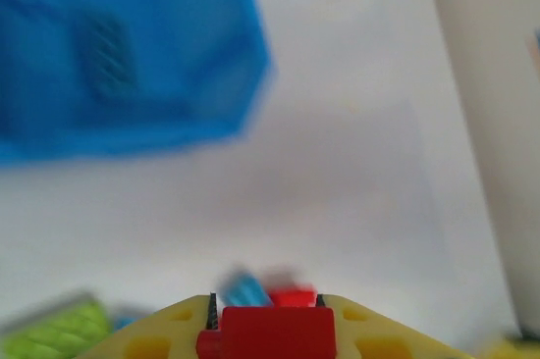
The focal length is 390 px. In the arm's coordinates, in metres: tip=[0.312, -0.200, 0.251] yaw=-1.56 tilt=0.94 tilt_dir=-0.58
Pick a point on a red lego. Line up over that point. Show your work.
Red lego: at (275, 354)
Spot straight below the gripper: (71, 302)
Gap right in the image ≈ -0.017 m, after correcting for the viewing angle (in raw pixels, the point is right of the landing spot)
Gap up in the image ≈ -0.004 m
Image right, in the arm's axes = (cos(yaw), sin(yaw)) = (cos(-1.56), sin(-1.56)) = (0.011, -1.000)
Image up, in the arm's axes = (-sin(yaw), cos(yaw)) = (1.000, 0.011)
Move = gap right × image right + gap up × image up = -0.017 × (0.011, -1.000) + (-0.004) × (1.000, 0.011) = (-0.004, 0.017) m
Target = tip + move = (0.312, -0.200) + (-0.004, 0.017) = (0.308, -0.183) m
Distance to move = √((-0.004)² + 0.017²) = 0.017 m
Lined up already (within 0.02 m)? 0.017 < 0.02, so yes
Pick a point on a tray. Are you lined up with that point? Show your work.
Tray: at (97, 137)
Spot straight below the gripper: (71, 302)
Gap right in the image ≈ -0.007 m, after correcting for the viewing angle (in raw pixels, the point is right of the landing spot)
Gap up in the image ≈ 0.105 m
Image right, in the arm's axes = (cos(yaw), sin(yaw)) = (cos(-1.56), sin(-1.56)) = (0.011, -1.000)
Image up, in the arm's axes = (-sin(yaw), cos(yaw)) = (1.000, 0.011)
Move = gap right × image right + gap up × image up = -0.007 × (0.011, -1.000) + 0.105 × (1.000, 0.011) = (0.105, 0.008) m
Target = tip + move = (0.312, -0.200) + (0.105, 0.008) = (0.417, -0.192) m
Distance to move = √(0.105² + 0.008²) = 0.105 m
Lined up (within 0.02 m)? 0.105 ≥ 0.02, so no
